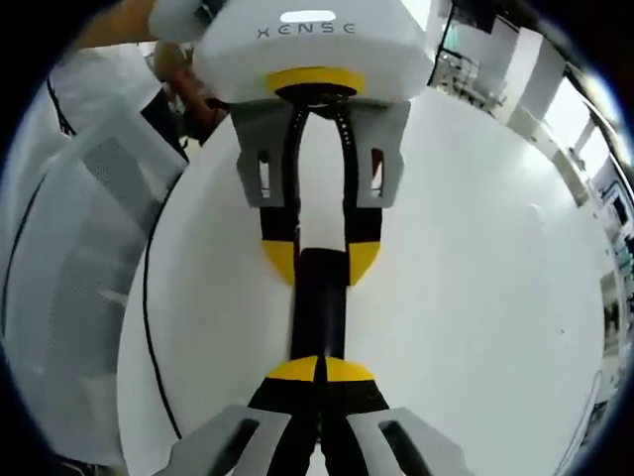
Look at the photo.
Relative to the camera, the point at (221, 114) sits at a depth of 631 millimetres.
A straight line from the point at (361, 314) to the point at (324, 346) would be 43 millimetres long.
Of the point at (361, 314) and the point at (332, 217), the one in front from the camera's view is the point at (361, 314).
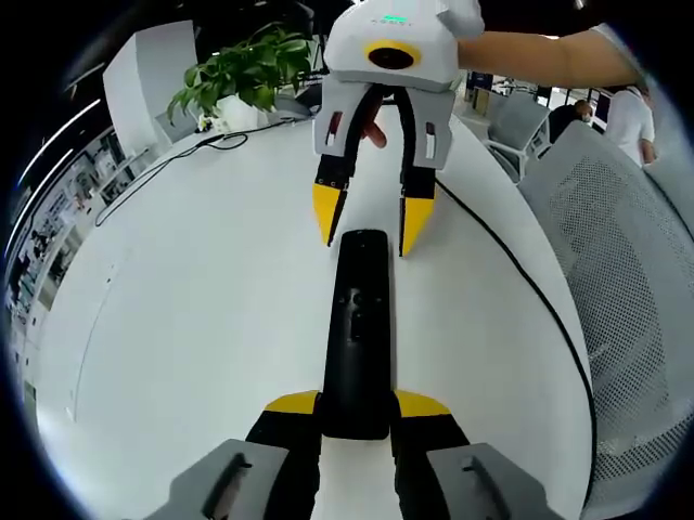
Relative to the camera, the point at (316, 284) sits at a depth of 176 millimetres.
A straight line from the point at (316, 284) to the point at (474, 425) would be 154 millimetres long.
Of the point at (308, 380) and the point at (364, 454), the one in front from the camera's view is the point at (364, 454).
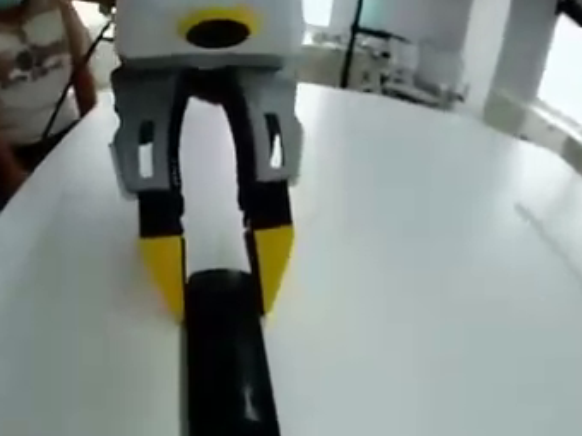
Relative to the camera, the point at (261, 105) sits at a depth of 171 millimetres.
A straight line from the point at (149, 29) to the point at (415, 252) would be 233 millimetres long.
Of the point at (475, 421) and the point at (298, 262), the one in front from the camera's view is the point at (475, 421).
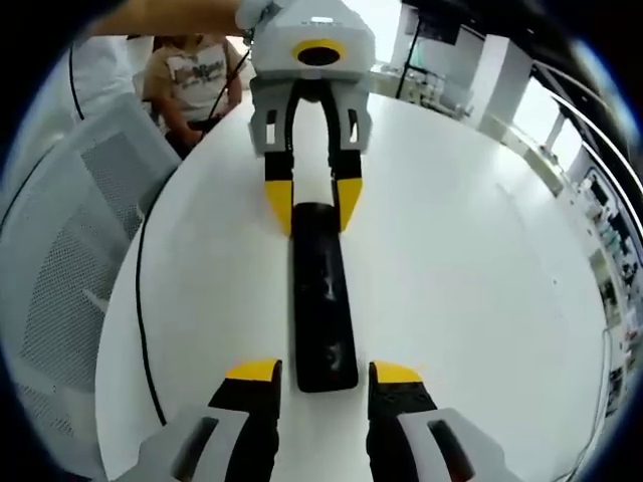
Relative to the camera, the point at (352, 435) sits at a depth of 107 millimetres.
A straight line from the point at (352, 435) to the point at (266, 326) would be 102 millimetres long.
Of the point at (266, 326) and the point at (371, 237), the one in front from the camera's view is the point at (266, 326).
